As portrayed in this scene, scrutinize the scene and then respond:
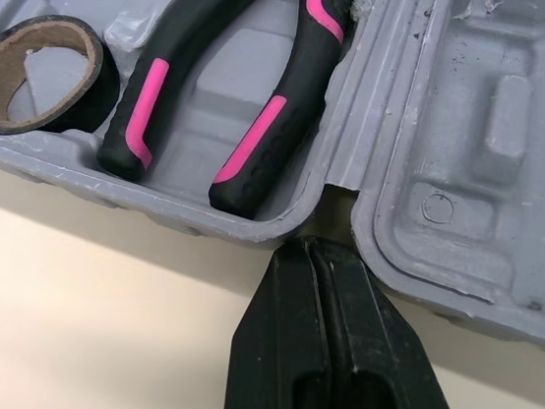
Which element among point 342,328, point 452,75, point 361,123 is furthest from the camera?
point 452,75

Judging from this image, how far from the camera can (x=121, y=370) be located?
0.310ft

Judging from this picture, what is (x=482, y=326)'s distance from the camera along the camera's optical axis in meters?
0.079

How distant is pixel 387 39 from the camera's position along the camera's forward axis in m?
0.098

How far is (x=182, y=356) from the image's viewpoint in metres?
0.094

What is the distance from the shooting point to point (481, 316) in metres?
0.072

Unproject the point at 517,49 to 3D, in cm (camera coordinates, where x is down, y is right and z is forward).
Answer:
(-4.4, 7.0, 11.1)

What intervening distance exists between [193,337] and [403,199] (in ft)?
0.200

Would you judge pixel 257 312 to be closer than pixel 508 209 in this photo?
Yes

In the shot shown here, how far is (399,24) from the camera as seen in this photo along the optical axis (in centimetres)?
10.0

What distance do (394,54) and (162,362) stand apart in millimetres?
95

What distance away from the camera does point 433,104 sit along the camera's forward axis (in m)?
0.106

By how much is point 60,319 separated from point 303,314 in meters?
0.072

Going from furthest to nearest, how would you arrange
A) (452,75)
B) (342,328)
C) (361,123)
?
(452,75), (361,123), (342,328)

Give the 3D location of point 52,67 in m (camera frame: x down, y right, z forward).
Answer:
(-0.044, -0.070, 0.124)

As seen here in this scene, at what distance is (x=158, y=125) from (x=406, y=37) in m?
0.069

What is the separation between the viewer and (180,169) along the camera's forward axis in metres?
0.108

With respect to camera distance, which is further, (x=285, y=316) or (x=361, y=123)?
(x=361, y=123)

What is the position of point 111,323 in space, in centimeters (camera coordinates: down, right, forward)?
(3.1, -4.1, 9.9)

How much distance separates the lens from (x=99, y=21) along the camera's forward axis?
0.133 meters

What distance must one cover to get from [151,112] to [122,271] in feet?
0.142

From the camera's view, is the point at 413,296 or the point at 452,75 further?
the point at 452,75

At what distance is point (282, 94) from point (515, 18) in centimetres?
7.6
